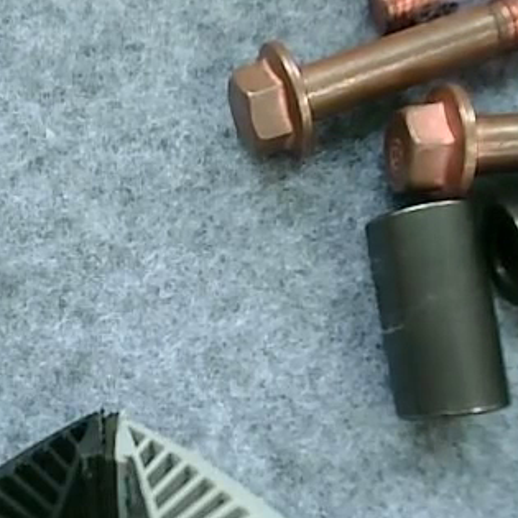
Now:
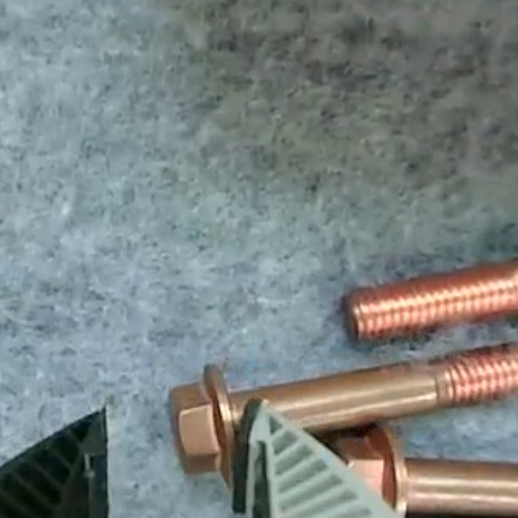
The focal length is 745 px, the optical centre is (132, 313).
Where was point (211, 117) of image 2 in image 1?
out of view
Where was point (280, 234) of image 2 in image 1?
out of view
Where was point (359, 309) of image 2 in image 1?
out of view
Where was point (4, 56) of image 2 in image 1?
out of view
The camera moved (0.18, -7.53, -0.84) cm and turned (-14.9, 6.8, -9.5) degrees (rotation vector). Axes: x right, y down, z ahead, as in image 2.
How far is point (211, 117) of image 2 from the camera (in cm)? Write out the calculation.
Same point in image 1: out of view, so can't triangulate
Estimated depth ~ 11.6 cm
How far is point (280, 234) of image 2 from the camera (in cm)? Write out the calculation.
Same point in image 1: out of view, so can't triangulate
Estimated depth ~ 12.1 cm
